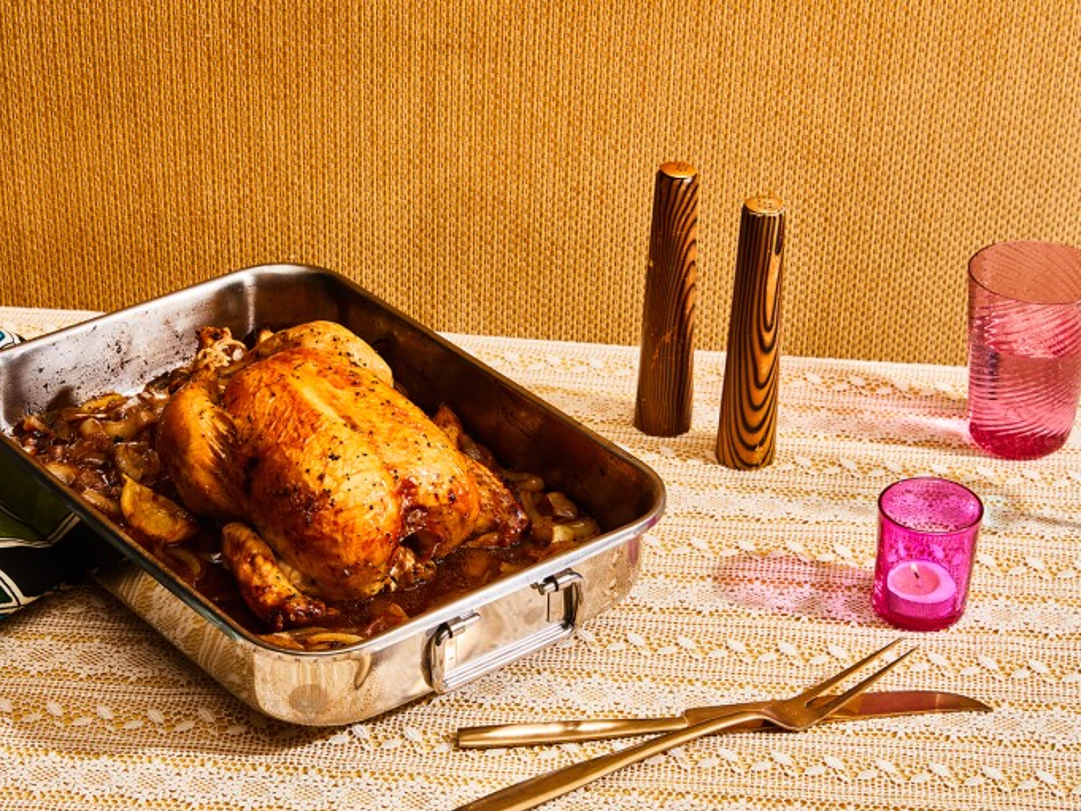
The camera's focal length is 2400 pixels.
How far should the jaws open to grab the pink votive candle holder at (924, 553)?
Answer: Around 4.8 cm
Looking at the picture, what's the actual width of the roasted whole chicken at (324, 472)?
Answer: Around 17.9 cm
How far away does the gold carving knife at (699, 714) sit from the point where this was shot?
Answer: Around 112.2 cm
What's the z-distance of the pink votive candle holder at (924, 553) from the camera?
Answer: Around 118.3 cm
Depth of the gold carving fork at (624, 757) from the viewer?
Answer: Around 109.8 cm
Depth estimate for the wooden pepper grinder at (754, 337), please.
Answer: Around 126.6 cm
